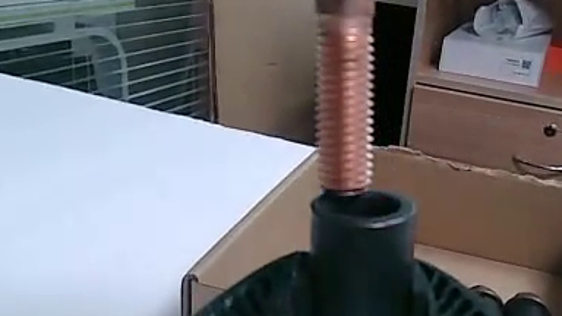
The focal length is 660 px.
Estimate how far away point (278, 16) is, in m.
1.089
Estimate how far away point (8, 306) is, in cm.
26.8
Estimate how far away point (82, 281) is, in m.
0.289
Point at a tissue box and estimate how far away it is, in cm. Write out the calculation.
Pixel: (499, 51)
Endpoints: (442, 49), (544, 60)
Apparent size = √((544 - 442)² + (60 - 49)²) = 103 px
True size ≈ 16.2 cm
Distance = focal length × true size / apparent size = 660 × 16.2 / 103 = 103.8 cm
